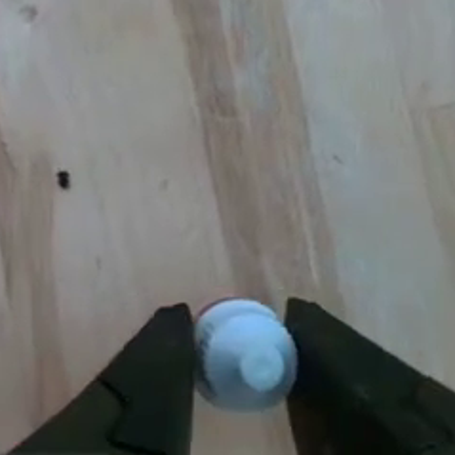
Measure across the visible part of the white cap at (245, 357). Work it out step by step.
Real size ≈ 1.7 cm
Edge pixels: (245, 299), (245, 410)
Size in pixels = 410 − 299 = 111 px
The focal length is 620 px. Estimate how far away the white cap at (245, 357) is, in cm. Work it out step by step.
Depth = focal length × real size ÷ size in pixels = 620 × 1.7 ÷ 111 = 9.5 cm
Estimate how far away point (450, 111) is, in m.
0.14
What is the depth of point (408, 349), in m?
0.14
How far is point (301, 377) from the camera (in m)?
0.09
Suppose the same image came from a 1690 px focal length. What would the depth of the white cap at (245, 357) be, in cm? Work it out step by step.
Depth = focal length × real size ÷ size in pixels = 1690 × 1.7 ÷ 111 = 25.9 cm
